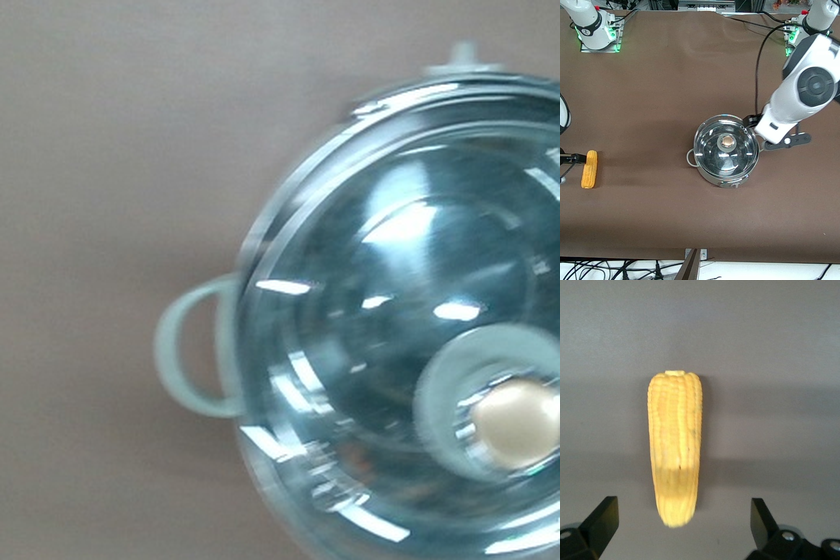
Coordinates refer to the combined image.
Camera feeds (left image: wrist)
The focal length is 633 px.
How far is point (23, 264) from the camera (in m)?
0.42
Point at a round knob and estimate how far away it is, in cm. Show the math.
Location: (521, 420)
Edge pixels: (492, 389), (551, 454)
Size in pixels = √((551 − 492)² + (454 − 389)²) = 88 px
Physical size ≈ 3.5 cm
Depth = focal length × physical size ÷ size in pixels = 633 × 3.5 ÷ 88 = 25.2 cm
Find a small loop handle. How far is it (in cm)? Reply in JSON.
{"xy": [188, 347], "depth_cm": 44.2}
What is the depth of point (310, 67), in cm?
38.9
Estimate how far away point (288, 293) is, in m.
0.32
